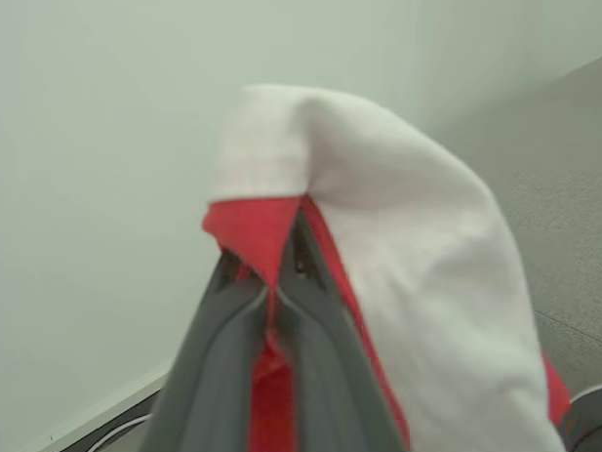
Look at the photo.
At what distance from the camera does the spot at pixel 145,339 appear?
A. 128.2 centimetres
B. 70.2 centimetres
B
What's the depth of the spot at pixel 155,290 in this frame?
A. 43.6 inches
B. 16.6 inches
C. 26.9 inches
C
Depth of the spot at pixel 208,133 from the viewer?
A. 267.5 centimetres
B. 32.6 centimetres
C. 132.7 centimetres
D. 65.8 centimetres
D
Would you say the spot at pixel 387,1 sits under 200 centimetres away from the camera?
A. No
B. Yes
B
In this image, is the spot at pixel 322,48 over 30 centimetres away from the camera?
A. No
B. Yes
B
